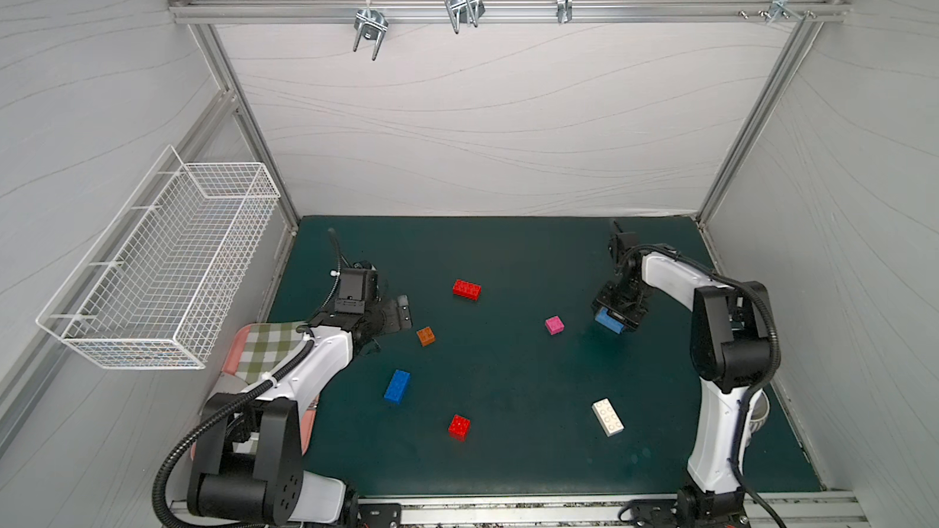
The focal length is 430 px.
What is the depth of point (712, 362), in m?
0.569
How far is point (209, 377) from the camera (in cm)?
88.5
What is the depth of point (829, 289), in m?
0.816
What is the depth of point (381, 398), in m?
0.888
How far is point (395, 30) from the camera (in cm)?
87.9
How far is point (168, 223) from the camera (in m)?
0.734
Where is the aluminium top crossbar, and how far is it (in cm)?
(178, 9), 77.9 cm
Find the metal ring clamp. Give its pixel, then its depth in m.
(564, 10), 0.799 m
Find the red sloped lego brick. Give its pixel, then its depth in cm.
(470, 290), 106.8 cm
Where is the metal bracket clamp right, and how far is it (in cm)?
(780, 5), 78.5 cm
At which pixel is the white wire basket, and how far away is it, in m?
(145, 294), 0.678 m
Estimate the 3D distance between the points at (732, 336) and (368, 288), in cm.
54.6
